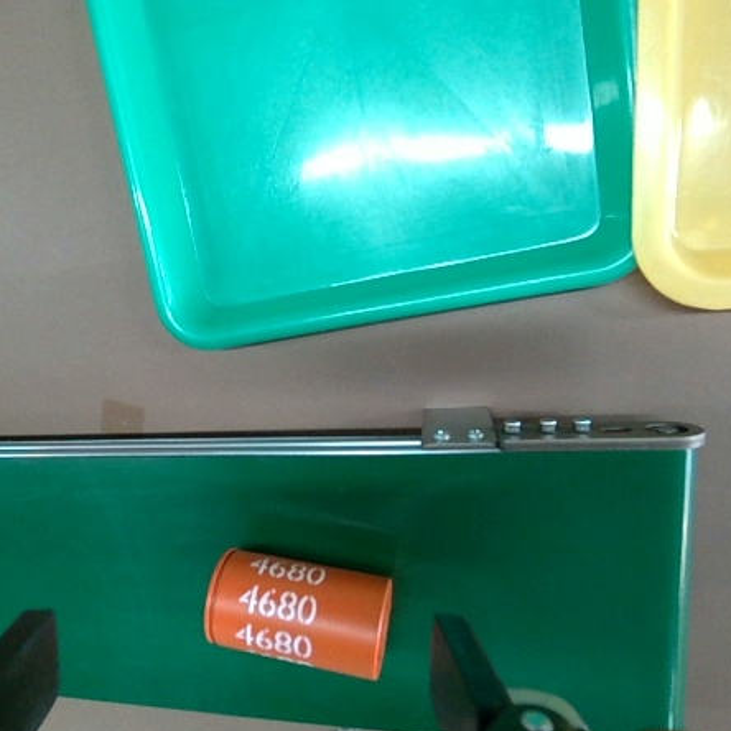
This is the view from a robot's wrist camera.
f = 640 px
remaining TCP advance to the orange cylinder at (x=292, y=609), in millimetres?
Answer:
120 millimetres.
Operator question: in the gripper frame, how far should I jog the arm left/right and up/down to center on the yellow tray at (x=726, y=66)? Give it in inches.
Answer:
Right by 8.0 inches and up by 7.5 inches.
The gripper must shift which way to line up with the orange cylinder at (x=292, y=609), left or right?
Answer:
Right.
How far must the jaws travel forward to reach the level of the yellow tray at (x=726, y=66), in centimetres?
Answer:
13.6 centimetres.
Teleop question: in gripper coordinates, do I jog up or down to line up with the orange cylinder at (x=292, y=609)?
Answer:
Down.
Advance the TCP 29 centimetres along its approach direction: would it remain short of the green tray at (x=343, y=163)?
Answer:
Nope.
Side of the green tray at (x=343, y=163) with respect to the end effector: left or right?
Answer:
Right.
